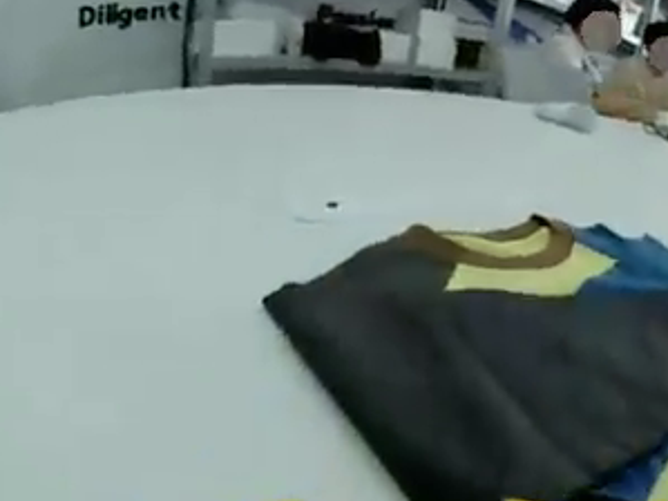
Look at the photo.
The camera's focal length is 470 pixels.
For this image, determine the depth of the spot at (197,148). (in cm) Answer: 46.5
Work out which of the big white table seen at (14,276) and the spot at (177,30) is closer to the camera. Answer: big white table seen at (14,276)
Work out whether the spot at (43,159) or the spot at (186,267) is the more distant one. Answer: spot at (43,159)
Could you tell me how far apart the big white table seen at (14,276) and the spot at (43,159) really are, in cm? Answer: 25.2
